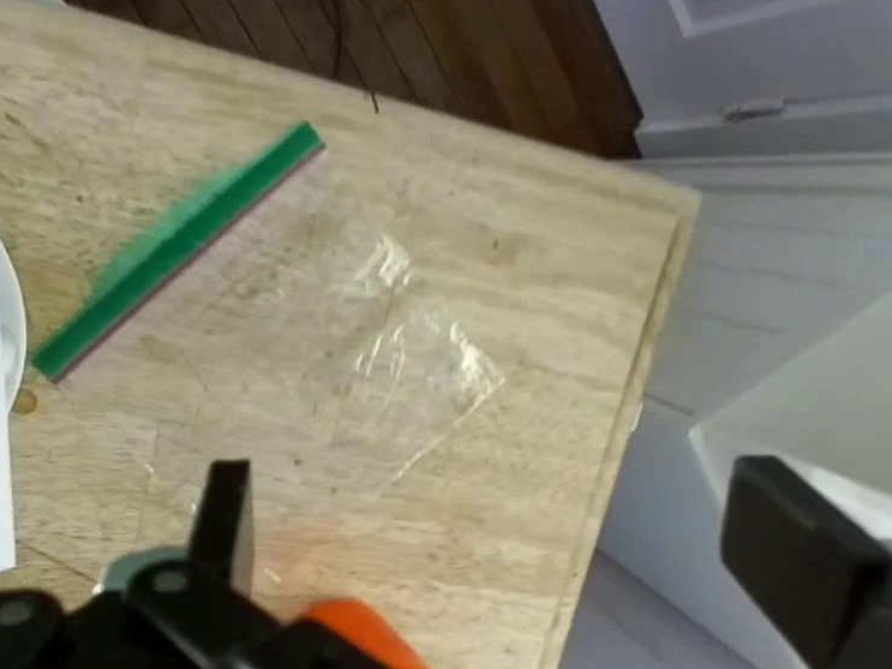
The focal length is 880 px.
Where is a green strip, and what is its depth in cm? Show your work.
Position in the image: (229, 192)
Endpoints: (33, 364), (306, 124)
Apparent span = sqrt((306 - 33)^2 + (364 - 124)^2) = 363 px
Real span ≈ 16.6 cm
Depth = focal length * real span / apparent span = 880 * 16.6 / 363 = 40.2 cm
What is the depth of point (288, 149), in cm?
40.6
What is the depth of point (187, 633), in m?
0.104
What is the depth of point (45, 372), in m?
0.403
